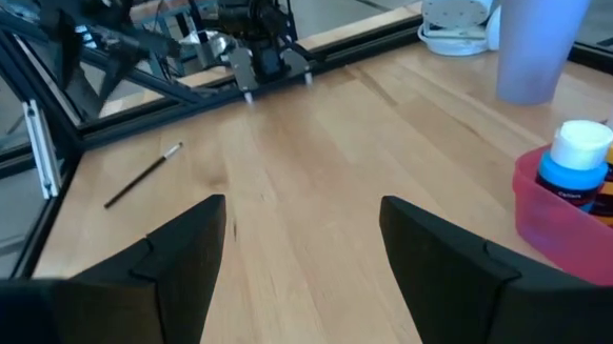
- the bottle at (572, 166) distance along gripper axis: 0.105 metres
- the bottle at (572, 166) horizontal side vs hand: right
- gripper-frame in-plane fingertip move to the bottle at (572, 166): right: 0.181 metres, then down: 0.030 metres
